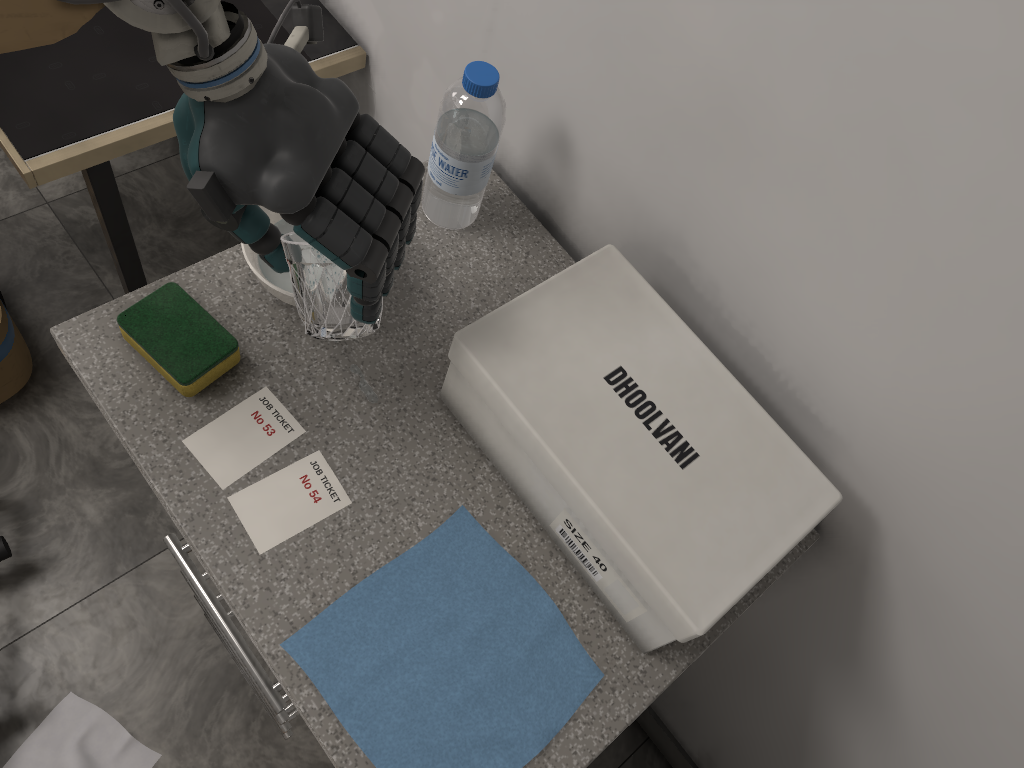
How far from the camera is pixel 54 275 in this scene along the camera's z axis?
1.617m

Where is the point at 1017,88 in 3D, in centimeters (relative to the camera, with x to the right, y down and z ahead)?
(31.2, -18.3, 49.0)

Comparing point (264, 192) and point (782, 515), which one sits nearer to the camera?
point (264, 192)

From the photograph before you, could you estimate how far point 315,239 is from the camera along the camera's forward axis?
1.825 feet

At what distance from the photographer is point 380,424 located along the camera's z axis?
2.503ft

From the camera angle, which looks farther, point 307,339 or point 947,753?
point 947,753

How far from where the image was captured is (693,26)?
0.648 metres

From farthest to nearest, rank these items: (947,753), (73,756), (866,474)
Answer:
(73,756) → (947,753) → (866,474)

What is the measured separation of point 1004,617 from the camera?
702 millimetres

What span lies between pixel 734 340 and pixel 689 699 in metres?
0.738

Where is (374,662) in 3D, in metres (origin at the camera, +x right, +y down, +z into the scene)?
(-0.115, 0.233, 0.663)

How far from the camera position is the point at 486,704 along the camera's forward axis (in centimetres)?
66.8

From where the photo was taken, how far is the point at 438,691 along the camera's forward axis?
2.178 ft

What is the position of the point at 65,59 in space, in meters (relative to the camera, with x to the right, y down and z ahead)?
(-0.527, -0.383, 0.937)

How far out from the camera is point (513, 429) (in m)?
0.685

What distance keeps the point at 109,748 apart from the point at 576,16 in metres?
1.278

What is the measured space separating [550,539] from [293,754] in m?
0.845

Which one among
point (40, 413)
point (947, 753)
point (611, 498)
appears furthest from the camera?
point (40, 413)

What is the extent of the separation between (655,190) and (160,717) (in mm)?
1158

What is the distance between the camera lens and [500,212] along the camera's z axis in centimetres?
91.7

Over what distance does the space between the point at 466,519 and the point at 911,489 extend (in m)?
0.403

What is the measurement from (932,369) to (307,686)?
0.564 m

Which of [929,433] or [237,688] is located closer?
[929,433]
